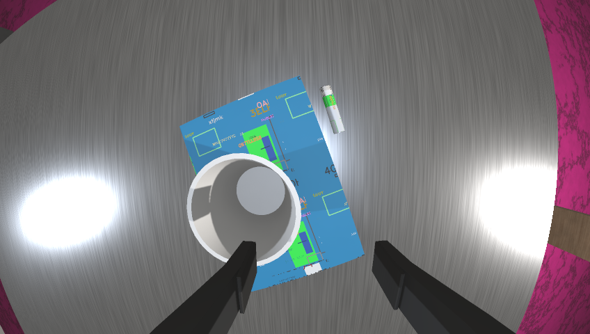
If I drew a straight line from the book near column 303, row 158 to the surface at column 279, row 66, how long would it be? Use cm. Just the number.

9.1

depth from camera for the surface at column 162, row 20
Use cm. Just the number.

22.0

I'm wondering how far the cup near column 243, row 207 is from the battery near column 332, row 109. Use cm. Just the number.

11.6

